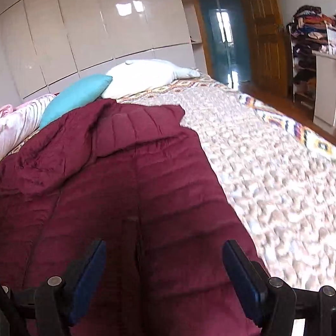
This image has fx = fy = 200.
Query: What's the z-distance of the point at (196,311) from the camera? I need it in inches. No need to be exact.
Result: 5 inches
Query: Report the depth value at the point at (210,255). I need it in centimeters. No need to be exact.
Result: 15 centimeters
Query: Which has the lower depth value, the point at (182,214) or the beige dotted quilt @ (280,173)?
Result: The point at (182,214)
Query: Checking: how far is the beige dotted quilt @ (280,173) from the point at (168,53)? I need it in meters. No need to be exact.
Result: 2.13 meters
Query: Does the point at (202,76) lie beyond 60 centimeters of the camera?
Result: Yes
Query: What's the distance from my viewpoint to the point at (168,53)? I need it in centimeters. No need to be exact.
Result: 194 centimeters
